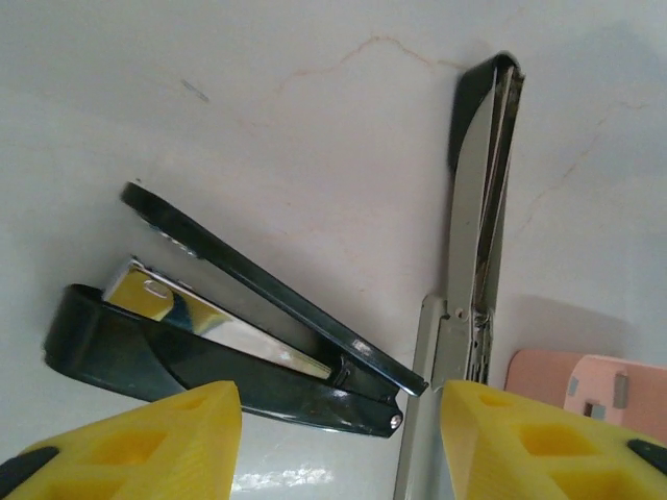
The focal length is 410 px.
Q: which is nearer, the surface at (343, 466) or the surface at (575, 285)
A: Pretty sure it's the surface at (343, 466).
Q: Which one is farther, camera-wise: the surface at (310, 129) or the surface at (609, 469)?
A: Farther: the surface at (310, 129)
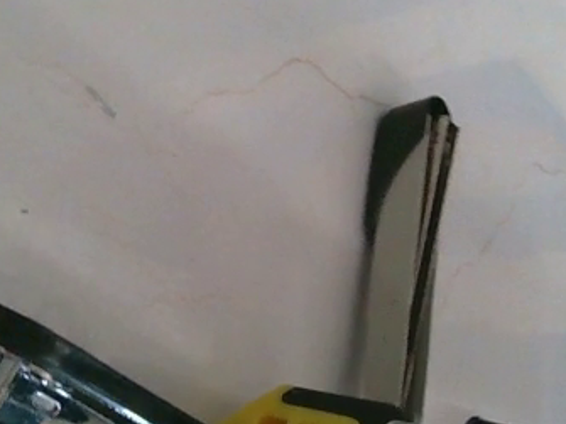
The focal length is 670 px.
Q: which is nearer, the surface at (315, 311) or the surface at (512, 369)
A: Pretty sure it's the surface at (315, 311).
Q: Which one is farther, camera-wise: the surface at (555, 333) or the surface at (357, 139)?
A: Farther: the surface at (555, 333)
